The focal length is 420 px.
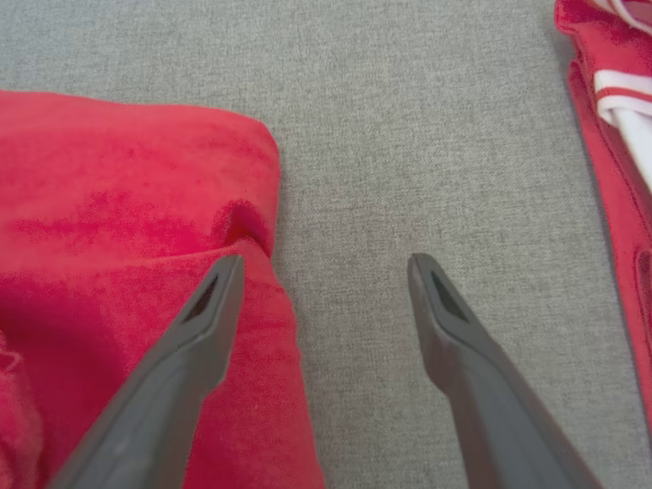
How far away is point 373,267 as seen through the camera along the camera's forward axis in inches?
5.74

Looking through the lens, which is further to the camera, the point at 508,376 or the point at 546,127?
the point at 546,127

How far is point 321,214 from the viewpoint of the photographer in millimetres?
152

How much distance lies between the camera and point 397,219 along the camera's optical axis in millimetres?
148

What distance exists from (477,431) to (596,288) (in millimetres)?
95

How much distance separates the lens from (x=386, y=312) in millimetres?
142

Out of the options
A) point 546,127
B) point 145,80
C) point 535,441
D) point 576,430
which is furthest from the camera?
point 145,80

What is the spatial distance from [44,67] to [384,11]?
159 millimetres

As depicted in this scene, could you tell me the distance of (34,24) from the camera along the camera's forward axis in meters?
0.201

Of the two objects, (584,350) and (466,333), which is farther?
(584,350)

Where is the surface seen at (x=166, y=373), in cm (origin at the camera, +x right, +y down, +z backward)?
(-2.8, 2.2, -7.4)

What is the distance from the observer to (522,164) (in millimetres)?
147

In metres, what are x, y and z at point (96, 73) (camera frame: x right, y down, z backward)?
(-0.103, -0.077, -0.184)

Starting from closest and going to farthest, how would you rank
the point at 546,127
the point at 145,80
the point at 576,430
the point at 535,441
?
the point at 535,441
the point at 576,430
the point at 546,127
the point at 145,80

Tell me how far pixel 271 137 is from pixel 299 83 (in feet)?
0.111

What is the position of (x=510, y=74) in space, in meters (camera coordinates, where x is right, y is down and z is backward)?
(0.073, -0.067, -0.158)

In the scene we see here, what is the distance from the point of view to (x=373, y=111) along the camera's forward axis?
16.0 centimetres

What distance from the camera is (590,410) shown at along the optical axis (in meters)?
0.129

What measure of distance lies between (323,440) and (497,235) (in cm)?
9.0

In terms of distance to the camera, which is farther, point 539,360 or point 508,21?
point 508,21

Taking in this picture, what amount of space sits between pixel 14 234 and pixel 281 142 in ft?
0.303

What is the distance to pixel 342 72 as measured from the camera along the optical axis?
167 millimetres

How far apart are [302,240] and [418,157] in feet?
0.173
